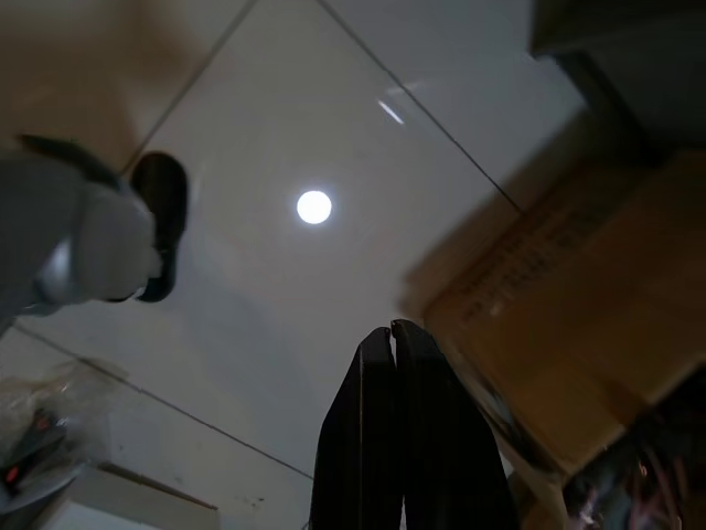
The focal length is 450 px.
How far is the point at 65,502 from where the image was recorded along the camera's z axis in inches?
23.65

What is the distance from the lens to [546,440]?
0.423 meters

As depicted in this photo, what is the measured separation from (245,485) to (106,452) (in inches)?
8.55

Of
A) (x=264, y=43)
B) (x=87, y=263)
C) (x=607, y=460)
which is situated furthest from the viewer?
(x=264, y=43)

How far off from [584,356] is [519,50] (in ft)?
1.411

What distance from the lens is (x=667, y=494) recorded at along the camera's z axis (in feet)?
1.330

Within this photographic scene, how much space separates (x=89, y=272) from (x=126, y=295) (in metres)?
0.055

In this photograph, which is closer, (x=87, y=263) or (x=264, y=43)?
(x=87, y=263)

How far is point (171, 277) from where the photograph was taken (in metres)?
0.598

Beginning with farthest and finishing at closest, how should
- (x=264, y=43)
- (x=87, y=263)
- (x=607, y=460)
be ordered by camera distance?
(x=264, y=43), (x=607, y=460), (x=87, y=263)

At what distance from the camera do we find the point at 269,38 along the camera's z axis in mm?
549

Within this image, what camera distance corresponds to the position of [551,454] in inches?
16.20

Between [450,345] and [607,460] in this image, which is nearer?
[607,460]

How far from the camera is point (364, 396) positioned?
7.8 cm

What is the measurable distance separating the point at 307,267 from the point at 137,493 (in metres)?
0.427

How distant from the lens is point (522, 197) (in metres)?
0.698

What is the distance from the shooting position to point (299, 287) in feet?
2.125

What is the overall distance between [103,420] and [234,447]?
19.5 cm

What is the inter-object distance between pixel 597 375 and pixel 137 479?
0.655 m

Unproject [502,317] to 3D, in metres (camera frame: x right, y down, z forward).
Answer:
(0.186, 0.071, 0.559)

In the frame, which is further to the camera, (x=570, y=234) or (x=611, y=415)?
(x=570, y=234)

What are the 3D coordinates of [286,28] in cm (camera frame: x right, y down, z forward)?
(-8.4, -28.6, 55.0)

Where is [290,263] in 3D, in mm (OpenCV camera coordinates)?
(-90, 4, 636)
